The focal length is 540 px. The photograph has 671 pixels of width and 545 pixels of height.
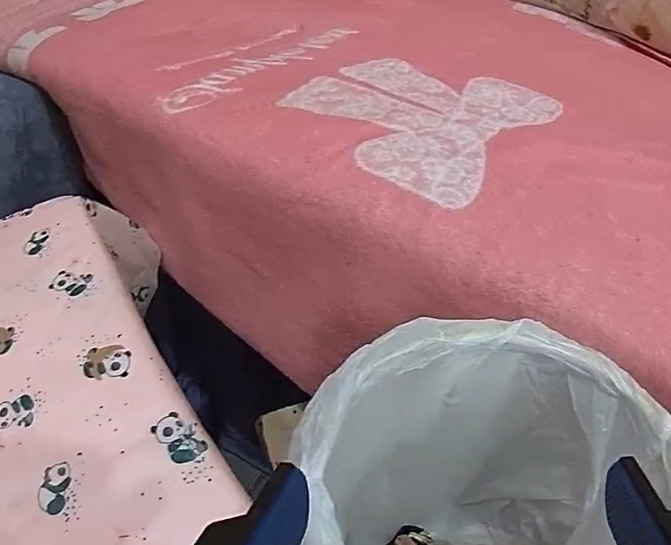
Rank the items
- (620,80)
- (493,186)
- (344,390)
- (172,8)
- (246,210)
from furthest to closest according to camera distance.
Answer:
(172,8) > (620,80) > (246,210) > (493,186) > (344,390)

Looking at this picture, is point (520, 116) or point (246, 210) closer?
point (246, 210)

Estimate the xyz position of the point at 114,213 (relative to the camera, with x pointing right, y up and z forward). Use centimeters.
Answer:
(-24.1, 6.6, 54.4)

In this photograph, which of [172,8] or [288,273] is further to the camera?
[172,8]

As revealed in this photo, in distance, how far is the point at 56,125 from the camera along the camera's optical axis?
69.0 cm

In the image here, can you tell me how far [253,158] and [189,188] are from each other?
0.100m

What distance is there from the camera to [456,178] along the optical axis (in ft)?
1.398

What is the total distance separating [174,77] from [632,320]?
19.59 inches

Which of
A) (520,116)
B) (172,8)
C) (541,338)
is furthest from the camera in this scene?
(172,8)

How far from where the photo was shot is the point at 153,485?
275mm

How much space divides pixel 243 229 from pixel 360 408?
0.236m

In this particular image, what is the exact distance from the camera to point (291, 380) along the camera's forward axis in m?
0.552

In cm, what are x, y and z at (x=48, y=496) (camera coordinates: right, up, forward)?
(-17.6, -12.2, 26.3)

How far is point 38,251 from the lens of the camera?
410mm

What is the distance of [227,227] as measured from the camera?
0.505 metres

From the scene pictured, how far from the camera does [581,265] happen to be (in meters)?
0.367

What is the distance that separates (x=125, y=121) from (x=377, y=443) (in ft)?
1.363

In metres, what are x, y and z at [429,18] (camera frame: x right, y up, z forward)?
(0.122, 0.381, 0.730)

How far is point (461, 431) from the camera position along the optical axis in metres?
0.401

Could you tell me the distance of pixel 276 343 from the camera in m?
0.538

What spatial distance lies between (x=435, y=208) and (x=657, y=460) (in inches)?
9.57

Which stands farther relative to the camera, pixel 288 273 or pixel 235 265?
pixel 235 265

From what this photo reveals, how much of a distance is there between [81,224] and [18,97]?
0.376 m
